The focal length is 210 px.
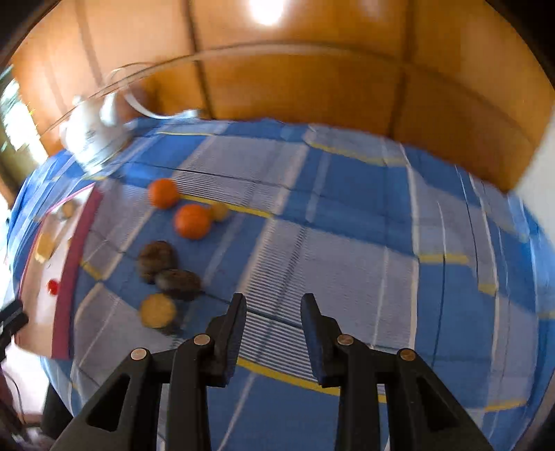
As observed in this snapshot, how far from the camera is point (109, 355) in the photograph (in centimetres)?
15.3

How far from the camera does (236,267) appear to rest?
0.210m

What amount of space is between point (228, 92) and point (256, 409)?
499mm

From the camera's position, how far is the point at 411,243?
211 millimetres

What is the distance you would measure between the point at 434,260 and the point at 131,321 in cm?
33.6

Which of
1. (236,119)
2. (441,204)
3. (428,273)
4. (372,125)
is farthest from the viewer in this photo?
(236,119)

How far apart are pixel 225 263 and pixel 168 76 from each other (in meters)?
0.452

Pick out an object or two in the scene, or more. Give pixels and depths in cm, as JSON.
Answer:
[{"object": "blue cloth", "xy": [347, 243], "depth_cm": 21.7}]

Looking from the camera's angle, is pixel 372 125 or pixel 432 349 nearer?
pixel 432 349

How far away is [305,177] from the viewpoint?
0.272 meters

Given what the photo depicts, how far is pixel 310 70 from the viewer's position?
274 millimetres

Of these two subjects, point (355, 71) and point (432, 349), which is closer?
point (432, 349)

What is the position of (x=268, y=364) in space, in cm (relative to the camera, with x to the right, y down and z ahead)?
(-0.4, 10.1, 15.7)

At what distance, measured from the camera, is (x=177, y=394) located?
0.048 meters

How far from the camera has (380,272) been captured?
197mm

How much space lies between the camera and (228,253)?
22.0 centimetres

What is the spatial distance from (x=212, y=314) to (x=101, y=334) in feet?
0.466

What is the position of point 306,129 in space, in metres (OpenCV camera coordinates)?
(0.059, -0.199, 0.337)
